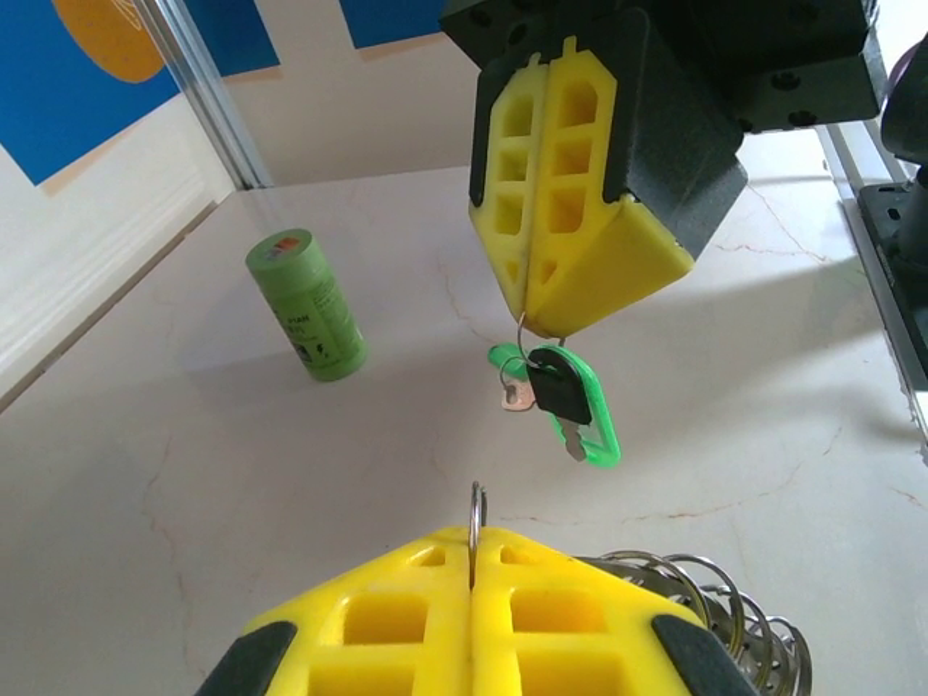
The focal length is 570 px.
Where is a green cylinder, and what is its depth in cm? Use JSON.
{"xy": [292, 271], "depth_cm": 37.4}
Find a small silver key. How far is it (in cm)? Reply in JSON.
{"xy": [572, 431], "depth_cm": 16.0}
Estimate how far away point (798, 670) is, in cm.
22.9
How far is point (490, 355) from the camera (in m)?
0.411
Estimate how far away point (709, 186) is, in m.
0.138
